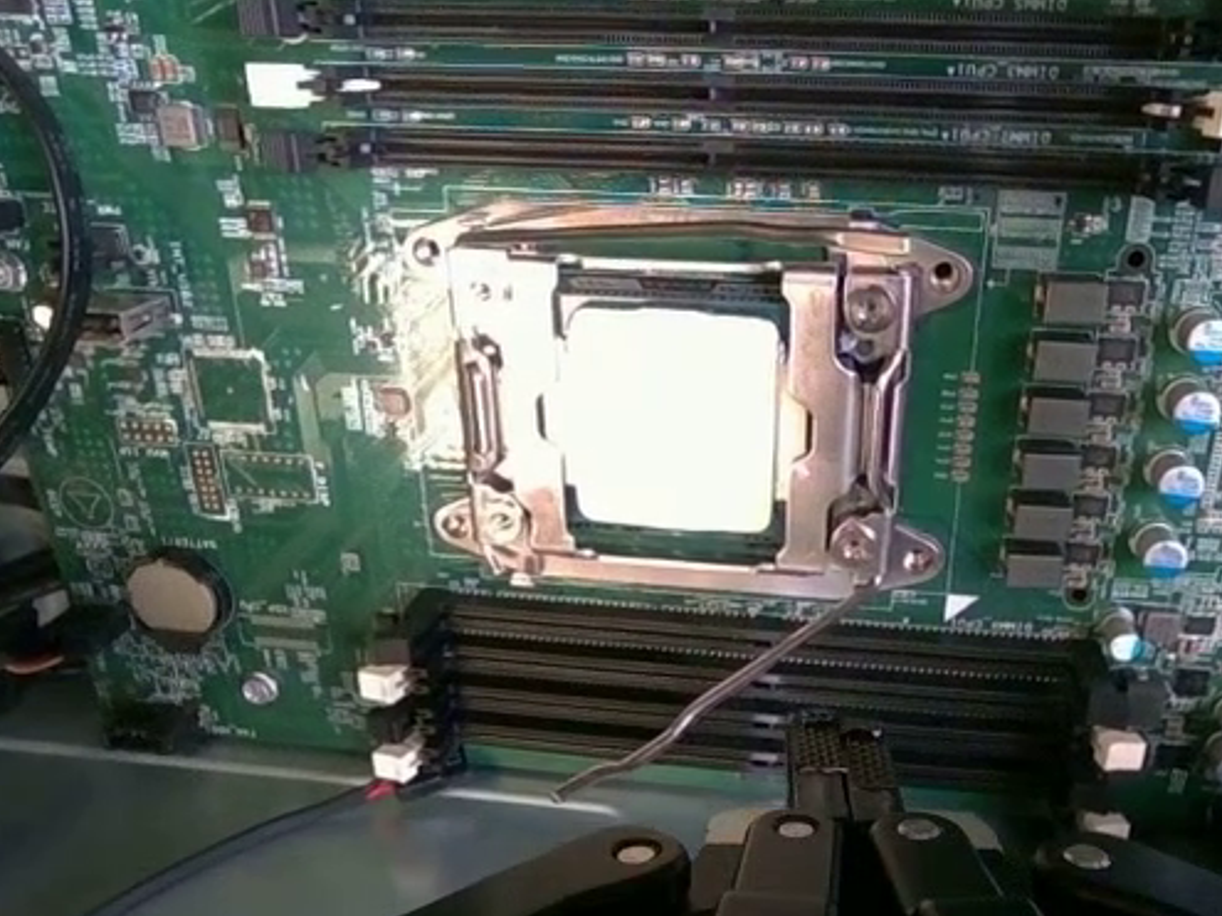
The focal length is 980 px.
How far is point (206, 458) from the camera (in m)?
0.201
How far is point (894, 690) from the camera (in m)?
0.198
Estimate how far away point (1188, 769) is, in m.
0.204
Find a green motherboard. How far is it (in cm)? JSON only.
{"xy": [220, 376], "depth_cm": 19.3}
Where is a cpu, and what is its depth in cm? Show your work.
Pixel: (677, 418)
Edges: (546, 415), (778, 423)
Span in pixels = sqrt((778 - 546)**2 + (423 - 415)**2) = 232 px
True span ~ 4.3 cm
Distance = focal length * true span / span in pixels = 980 * 4.3 / 232 = 18.2 cm
